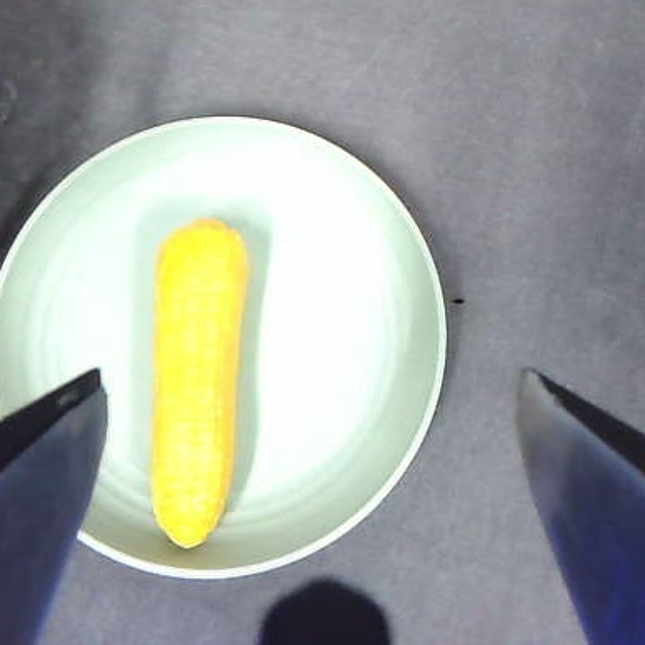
From the wrist camera, does the pale green plate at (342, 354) show up left or right of the gripper? right
does the gripper need to shift right to line up with the corn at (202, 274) no
How far forward, along the gripper's axis, is the pale green plate from the tips of the jaws in cm? 18.7
